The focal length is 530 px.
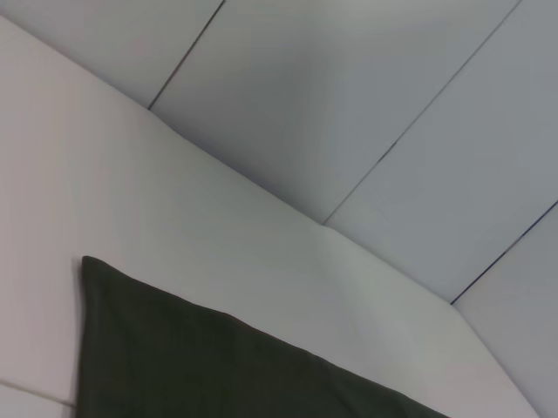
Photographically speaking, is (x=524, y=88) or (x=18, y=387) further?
(x=524, y=88)

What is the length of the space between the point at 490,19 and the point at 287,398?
2.256 feet

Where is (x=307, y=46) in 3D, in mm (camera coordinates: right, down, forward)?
(52, -252, 810)

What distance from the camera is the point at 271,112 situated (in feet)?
2.791

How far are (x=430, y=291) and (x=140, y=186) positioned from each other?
70.9cm

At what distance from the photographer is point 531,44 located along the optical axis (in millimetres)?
863

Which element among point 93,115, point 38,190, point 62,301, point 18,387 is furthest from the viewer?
point 93,115

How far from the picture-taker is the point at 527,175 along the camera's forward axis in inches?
38.56

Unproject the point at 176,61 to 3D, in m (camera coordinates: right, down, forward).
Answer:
(-0.143, -0.224, 0.790)

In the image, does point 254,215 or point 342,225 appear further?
point 342,225

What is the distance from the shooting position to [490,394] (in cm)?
80.7

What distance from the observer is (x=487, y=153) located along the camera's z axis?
94.6 centimetres

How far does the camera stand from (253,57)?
0.806m

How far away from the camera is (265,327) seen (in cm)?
50.7

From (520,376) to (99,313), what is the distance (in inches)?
32.80

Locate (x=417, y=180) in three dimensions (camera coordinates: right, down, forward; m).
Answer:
(0.258, -0.056, 0.953)

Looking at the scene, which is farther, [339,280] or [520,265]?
[520,265]

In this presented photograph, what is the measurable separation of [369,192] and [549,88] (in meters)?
0.345

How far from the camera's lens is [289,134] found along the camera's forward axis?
0.873 meters

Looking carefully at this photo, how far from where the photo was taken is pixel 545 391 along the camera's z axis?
2.955 feet

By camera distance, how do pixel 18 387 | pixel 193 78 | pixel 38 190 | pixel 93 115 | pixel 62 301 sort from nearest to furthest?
1. pixel 18 387
2. pixel 62 301
3. pixel 38 190
4. pixel 93 115
5. pixel 193 78

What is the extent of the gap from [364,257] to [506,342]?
1.030 feet

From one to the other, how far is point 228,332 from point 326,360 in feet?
0.440
